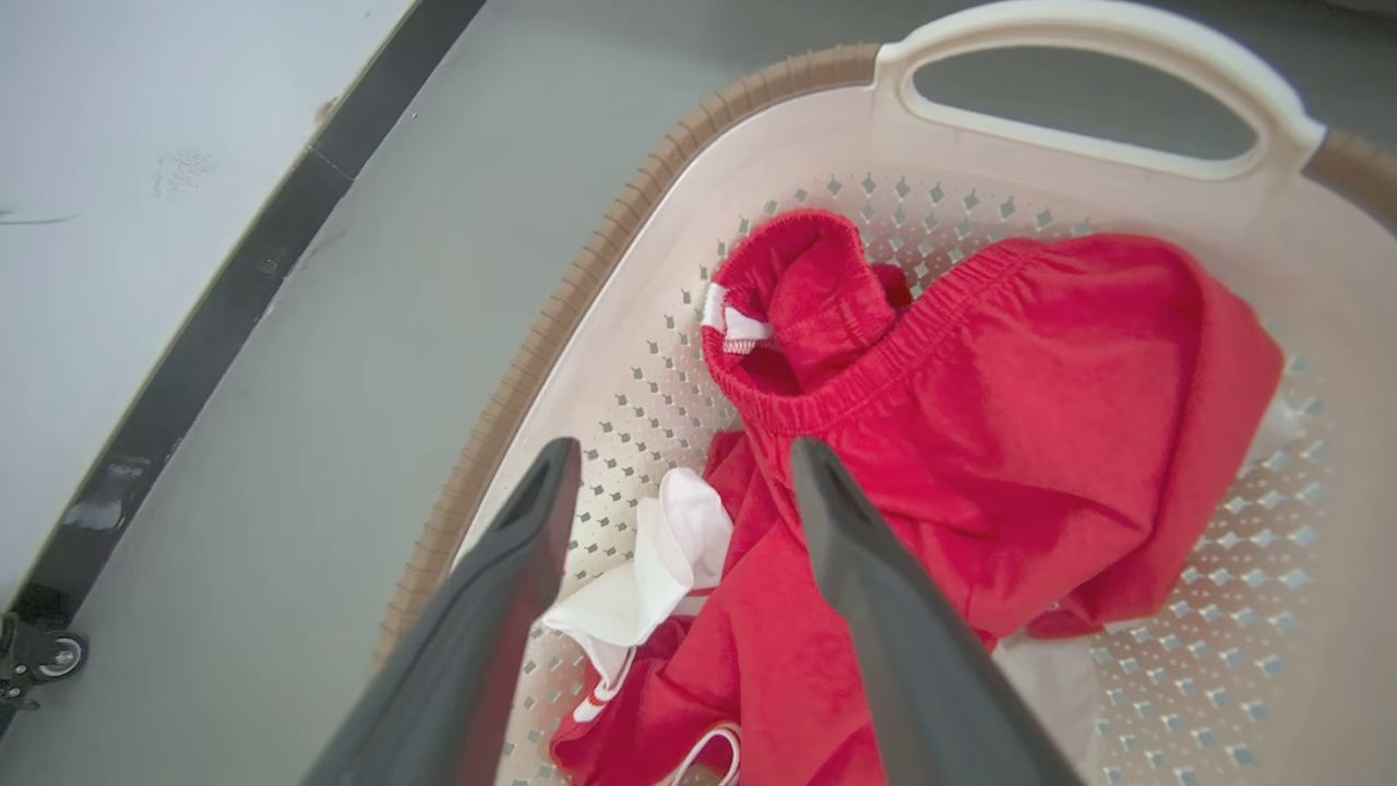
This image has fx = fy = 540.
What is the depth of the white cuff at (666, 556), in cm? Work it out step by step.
Physical span ≈ 8.7 cm
Endpoints: (579, 644), (721, 503)
Span in the image = √((721 − 579)² + (644 − 503)²) = 200 px
Distance = focal length × physical span / span in the image = 540 × 8.7 / 200 = 23.5 cm
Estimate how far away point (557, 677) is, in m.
0.243
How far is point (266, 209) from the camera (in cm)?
45.0
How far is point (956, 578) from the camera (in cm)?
18.7
